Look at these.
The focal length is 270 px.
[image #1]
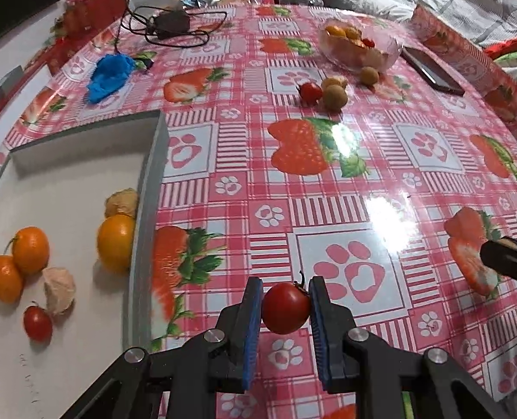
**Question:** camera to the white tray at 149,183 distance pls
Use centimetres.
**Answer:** 16.9 cm.

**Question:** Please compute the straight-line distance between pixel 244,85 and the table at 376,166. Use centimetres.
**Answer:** 17.6 cm.

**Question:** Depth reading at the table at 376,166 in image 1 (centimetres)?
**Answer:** 21.3 cm.

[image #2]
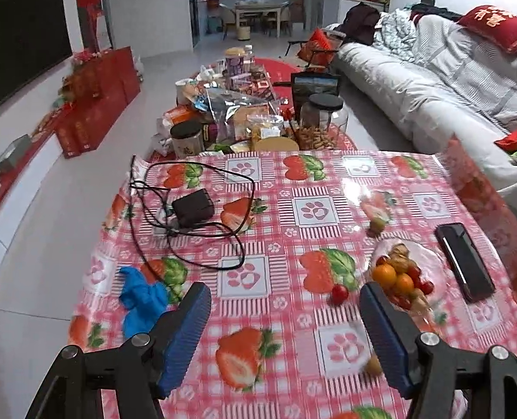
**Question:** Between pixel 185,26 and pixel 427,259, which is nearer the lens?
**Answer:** Pixel 427,259.

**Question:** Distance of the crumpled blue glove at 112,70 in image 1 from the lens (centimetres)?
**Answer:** 30.9 cm.

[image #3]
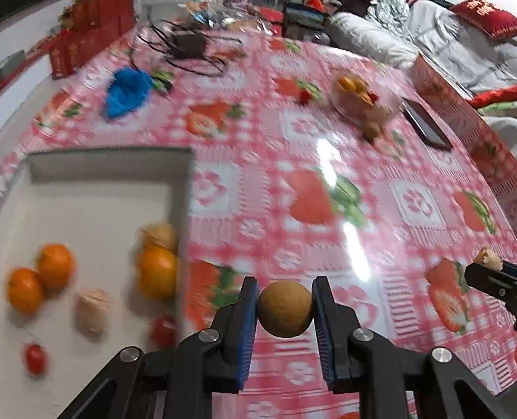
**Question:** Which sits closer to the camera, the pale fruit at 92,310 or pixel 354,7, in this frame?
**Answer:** The pale fruit at 92,310.

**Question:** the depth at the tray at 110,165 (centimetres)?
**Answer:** 23.3 cm.

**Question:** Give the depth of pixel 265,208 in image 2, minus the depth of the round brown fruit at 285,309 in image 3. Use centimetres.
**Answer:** 37.4 cm.

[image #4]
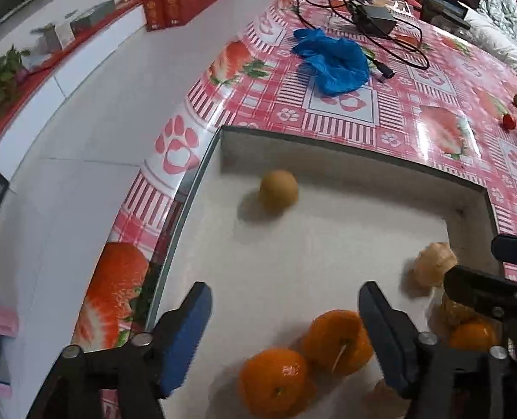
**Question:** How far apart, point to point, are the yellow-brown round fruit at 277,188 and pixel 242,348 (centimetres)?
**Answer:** 9.8 cm.

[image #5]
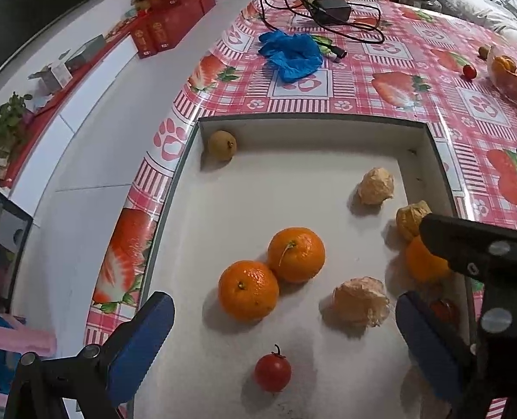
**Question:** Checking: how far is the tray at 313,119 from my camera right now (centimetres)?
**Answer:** 21.4 cm.

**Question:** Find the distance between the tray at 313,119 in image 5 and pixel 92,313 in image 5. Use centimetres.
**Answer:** 23.3 cm.

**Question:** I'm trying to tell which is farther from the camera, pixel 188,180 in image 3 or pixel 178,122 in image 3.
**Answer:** Pixel 178,122 in image 3.

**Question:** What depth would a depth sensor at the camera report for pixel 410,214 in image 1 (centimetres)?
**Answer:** 18.4 cm.

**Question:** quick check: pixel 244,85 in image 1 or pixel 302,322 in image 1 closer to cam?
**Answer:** Pixel 302,322 in image 1.

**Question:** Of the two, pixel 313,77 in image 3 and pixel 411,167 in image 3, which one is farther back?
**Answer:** Pixel 313,77 in image 3.

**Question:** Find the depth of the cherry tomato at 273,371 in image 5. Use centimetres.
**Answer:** 12.9 cm.

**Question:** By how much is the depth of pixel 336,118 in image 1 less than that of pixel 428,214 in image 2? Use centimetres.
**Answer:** 18.9 cm.

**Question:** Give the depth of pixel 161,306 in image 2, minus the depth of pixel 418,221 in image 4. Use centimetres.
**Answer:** 15.4 cm.

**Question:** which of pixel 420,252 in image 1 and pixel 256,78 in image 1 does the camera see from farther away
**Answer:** Pixel 256,78 in image 1.

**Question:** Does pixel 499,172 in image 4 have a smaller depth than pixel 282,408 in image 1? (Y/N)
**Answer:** N.

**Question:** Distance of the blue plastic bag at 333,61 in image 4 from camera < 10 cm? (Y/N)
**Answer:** N.

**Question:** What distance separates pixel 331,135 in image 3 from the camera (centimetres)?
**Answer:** 34.1 cm.

